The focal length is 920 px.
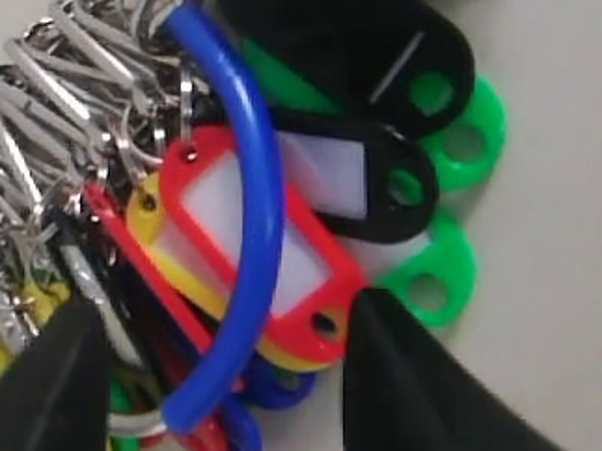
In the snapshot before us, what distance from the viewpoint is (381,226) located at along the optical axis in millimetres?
157

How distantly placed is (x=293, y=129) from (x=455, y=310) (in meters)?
0.04

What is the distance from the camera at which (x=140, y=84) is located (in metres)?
0.17

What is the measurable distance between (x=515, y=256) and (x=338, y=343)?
0.06 meters

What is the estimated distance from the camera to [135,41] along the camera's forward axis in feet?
0.55

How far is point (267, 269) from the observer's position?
0.505 ft

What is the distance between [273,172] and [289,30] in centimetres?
2.4

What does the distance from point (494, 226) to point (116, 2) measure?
0.265ft

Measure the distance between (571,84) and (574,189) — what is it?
0.66 inches

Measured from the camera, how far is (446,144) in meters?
0.16

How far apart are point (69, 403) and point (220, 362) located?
7.1cm

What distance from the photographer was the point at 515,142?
155mm

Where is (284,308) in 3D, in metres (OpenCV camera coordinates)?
(-0.003, 0.014, 0.165)

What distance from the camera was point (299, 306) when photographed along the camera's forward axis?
0.538 feet

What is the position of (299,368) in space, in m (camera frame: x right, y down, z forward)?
(-0.001, 0.025, 0.170)

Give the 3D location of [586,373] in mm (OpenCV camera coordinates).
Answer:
(46, 24, 159)

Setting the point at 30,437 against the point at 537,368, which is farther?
the point at 537,368

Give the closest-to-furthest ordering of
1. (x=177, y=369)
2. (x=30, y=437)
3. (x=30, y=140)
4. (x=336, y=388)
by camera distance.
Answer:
1. (x=30, y=437)
2. (x=336, y=388)
3. (x=177, y=369)
4. (x=30, y=140)

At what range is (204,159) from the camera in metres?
0.16

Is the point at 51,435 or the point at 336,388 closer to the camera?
the point at 51,435

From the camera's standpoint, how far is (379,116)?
0.15m

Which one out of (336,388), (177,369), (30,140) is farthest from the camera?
(30,140)

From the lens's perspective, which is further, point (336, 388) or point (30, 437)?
point (336, 388)
